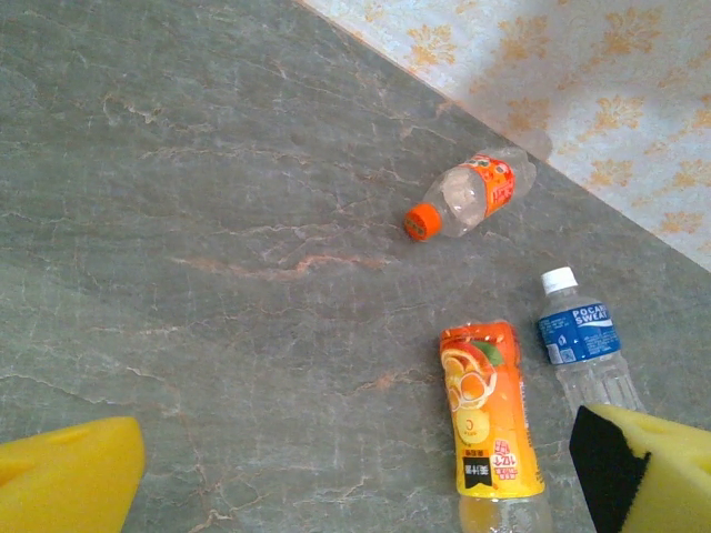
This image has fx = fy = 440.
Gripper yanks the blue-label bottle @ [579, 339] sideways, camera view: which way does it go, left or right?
Left
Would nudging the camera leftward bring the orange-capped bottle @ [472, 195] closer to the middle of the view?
No
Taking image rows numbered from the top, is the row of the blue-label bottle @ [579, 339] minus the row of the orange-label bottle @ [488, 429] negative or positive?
Negative
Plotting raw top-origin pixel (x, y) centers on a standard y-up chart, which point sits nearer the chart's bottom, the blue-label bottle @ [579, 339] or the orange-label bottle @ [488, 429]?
The blue-label bottle
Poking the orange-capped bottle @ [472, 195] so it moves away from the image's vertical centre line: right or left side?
Left
